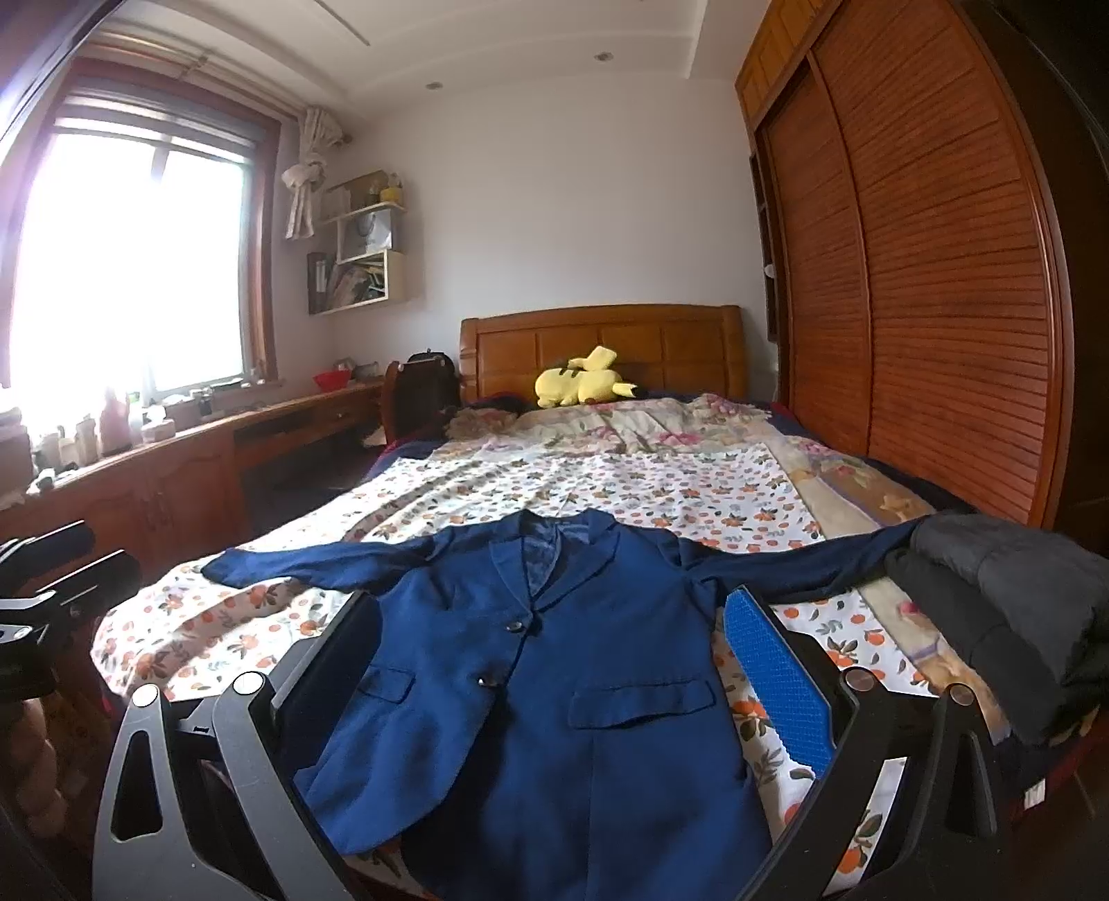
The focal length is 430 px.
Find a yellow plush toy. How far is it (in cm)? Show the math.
Pixel: (587, 380)
Edge pixels: (535, 386), (614, 371)
Size in the image = sqrt((614 - 535)**2 + (386 - 371)**2) = 80 px
Real size ~ 37.3 cm
Depth = focal length * real size / size in the image = 430 * 37.3 / 80 = 200.5 cm
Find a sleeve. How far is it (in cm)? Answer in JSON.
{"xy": [344, 564], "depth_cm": 63.7}
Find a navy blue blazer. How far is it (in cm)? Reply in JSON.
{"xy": [537, 721], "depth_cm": 33.5}
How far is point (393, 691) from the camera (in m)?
0.382
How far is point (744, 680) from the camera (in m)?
0.360
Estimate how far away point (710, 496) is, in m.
0.886
